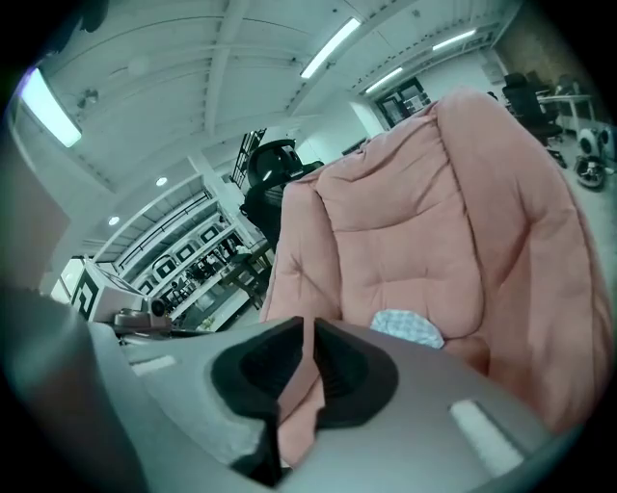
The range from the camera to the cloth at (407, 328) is 230 mm.
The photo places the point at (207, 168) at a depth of 1947 mm.
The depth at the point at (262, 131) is 3635 mm.
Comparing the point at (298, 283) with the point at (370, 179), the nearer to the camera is the point at (370, 179).
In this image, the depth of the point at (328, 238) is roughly 438 mm.
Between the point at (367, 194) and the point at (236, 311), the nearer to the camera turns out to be the point at (367, 194).
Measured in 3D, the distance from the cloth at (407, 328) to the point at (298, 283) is 279 mm.
